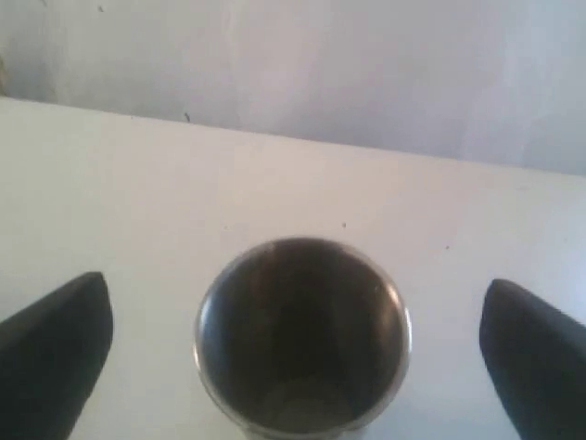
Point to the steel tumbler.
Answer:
[304, 336]

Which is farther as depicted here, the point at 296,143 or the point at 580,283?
the point at 296,143

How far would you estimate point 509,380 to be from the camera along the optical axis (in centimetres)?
10.9

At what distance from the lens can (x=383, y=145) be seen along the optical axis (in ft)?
1.66

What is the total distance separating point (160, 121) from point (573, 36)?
0.41 meters

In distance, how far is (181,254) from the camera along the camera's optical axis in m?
0.38

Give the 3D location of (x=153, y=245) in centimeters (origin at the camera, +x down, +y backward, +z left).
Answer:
(2.2, -39.0, 11.8)

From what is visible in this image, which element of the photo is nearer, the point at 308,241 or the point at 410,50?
the point at 308,241

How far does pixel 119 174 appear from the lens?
18.09 inches

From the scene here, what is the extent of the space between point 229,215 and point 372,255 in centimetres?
13.2

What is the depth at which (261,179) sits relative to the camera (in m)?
0.44

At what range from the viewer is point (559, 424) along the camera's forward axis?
0.298 feet

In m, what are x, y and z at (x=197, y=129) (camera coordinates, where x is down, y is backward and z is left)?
(-0.101, -0.507, 0.107)

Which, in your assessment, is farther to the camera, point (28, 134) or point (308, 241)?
point (28, 134)

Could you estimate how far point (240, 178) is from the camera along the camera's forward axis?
0.45 meters

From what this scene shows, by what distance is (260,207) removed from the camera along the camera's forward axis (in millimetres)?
416

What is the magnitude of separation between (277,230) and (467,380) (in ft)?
0.60

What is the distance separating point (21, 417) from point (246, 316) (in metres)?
0.14
